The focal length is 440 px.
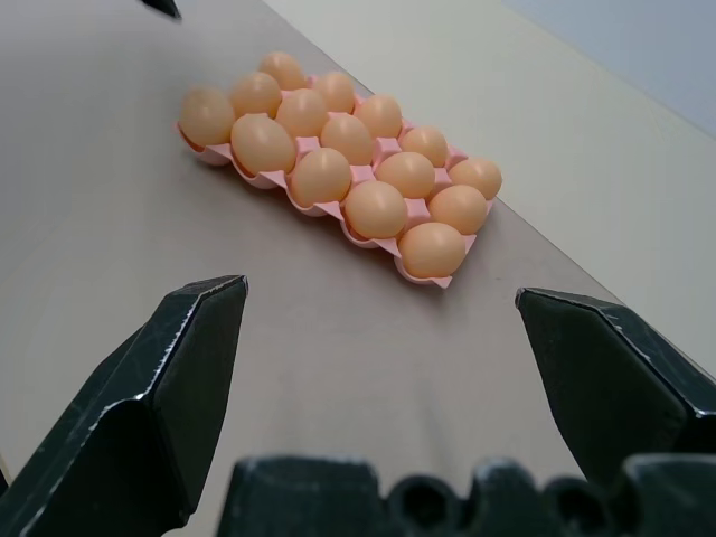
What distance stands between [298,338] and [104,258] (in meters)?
0.125

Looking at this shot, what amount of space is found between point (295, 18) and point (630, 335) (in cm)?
56.9

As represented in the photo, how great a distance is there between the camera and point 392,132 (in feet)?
1.177

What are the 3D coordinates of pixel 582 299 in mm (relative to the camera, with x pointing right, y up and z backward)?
(44, -6, -83)

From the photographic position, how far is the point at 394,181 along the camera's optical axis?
1.033ft

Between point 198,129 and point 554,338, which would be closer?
point 554,338

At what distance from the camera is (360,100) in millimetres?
373

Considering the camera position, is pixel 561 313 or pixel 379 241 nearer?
pixel 561 313

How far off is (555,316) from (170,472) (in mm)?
73

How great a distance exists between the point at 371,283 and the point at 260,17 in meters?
0.386

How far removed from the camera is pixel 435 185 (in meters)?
0.330

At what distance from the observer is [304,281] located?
0.290 meters

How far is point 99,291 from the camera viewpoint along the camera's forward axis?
249 millimetres

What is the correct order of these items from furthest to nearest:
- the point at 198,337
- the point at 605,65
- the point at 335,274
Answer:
the point at 605,65 > the point at 335,274 > the point at 198,337

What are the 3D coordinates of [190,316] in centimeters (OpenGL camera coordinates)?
(-2.5, -0.8, -6.9)

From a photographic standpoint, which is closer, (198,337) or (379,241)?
(198,337)

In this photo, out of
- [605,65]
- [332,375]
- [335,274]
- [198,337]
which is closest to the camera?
[198,337]

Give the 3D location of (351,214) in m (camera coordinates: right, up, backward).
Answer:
(0.000, 0.035, -0.293)

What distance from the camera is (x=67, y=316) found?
236 mm

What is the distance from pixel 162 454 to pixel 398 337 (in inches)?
8.91

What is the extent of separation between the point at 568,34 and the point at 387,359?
64.0 cm

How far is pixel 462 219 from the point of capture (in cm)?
31.0

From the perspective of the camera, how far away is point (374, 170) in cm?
33.7
